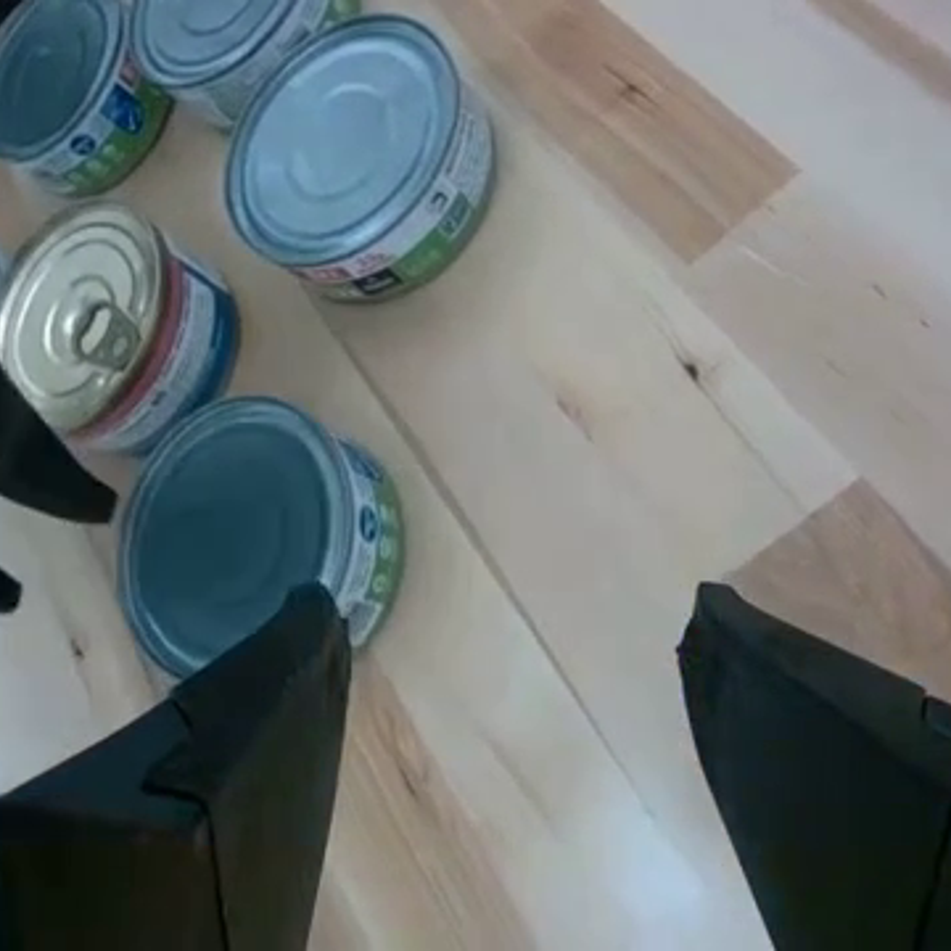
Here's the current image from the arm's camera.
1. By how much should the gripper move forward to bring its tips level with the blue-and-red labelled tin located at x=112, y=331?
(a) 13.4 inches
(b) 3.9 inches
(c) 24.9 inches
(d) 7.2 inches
d
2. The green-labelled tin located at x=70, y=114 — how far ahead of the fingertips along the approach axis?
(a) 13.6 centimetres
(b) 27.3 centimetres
b
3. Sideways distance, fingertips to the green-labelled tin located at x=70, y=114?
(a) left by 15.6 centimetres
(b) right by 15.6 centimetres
a
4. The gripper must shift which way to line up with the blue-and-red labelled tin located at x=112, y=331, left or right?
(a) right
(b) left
b
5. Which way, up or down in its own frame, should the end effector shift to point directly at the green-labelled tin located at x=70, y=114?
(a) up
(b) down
a
